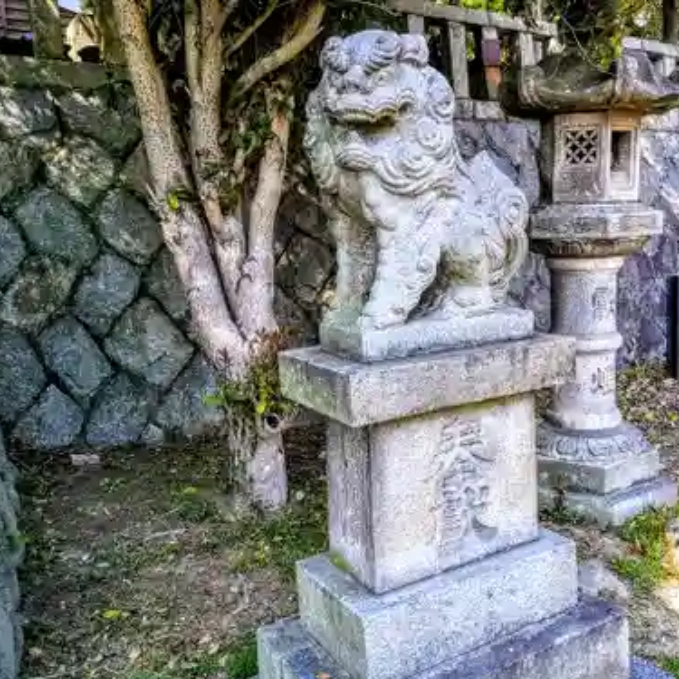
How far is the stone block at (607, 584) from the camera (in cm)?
352.3
